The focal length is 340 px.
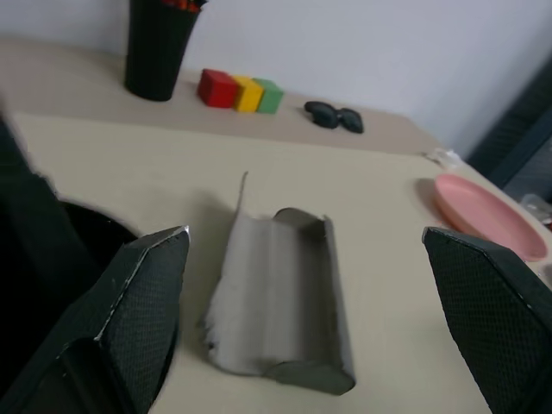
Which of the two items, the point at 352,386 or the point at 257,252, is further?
the point at 257,252

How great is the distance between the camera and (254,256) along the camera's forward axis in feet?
0.93

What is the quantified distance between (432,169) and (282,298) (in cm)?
52.7

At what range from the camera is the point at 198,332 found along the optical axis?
0.21m

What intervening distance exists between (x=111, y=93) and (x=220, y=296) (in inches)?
11.65

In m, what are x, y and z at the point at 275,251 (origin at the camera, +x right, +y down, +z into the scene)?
(0.000, 0.037, 0.297)

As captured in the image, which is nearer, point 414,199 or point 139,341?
point 139,341

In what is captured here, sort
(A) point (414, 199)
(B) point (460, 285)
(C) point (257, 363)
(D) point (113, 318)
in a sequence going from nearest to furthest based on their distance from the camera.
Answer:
(D) point (113, 318)
(B) point (460, 285)
(C) point (257, 363)
(A) point (414, 199)

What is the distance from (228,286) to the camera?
24.6 cm

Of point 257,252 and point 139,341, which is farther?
point 257,252

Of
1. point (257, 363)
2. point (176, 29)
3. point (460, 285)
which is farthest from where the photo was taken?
point (176, 29)

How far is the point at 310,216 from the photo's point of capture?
0.32m

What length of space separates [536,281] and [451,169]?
0.71m

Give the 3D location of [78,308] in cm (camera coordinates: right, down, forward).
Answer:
(-3.6, 1.8, 6.2)

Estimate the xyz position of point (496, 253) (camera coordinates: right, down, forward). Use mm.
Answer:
(48, 10, 73)

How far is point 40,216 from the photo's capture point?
10.7cm

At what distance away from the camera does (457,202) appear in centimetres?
56.3

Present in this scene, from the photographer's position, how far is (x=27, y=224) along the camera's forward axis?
0.10 m

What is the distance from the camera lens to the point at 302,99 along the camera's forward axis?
0.67 meters

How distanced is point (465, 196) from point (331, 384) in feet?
1.64

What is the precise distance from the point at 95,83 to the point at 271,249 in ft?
0.97

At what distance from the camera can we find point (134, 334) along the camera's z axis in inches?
2.63

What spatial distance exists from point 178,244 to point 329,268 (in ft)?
0.66
